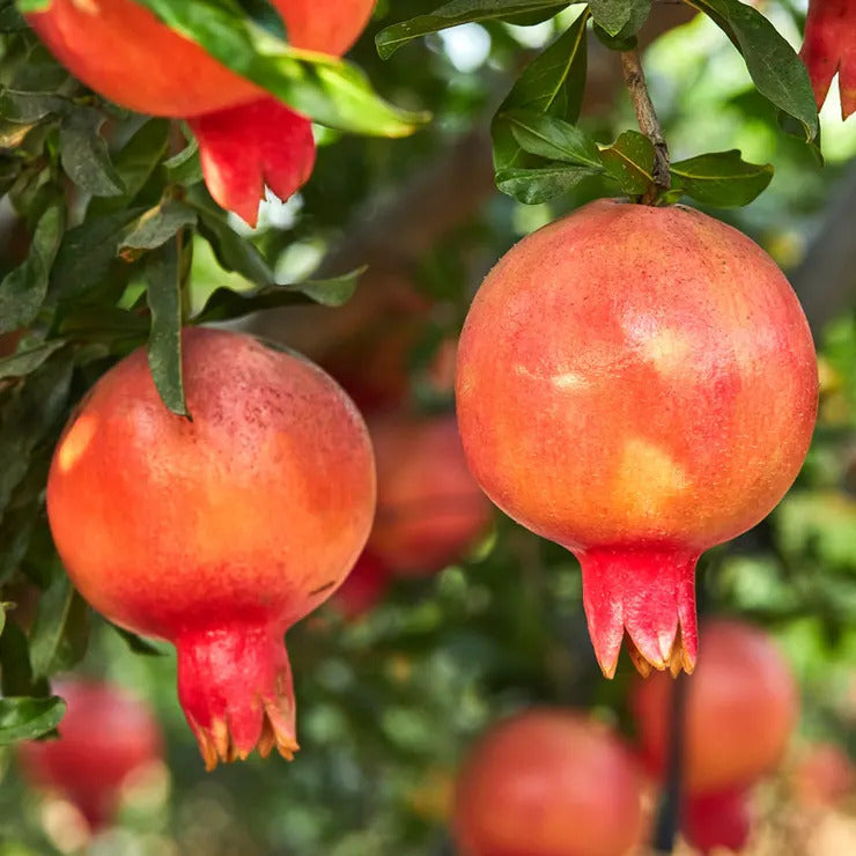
Operator: Give me the depth of the pomegranate calyx seen at <237, 692>. Tell me briefly.
Robot: Roughly 59.0 cm.
Operator: Give me the depth of the green leaf seen at <167, 326>. Tell me briefly.
Robot: Roughly 59.1 cm.
Operator: Give me the depth of the point at <617, 236>. Tell me briefly.
Robot: Roughly 53.9 cm.
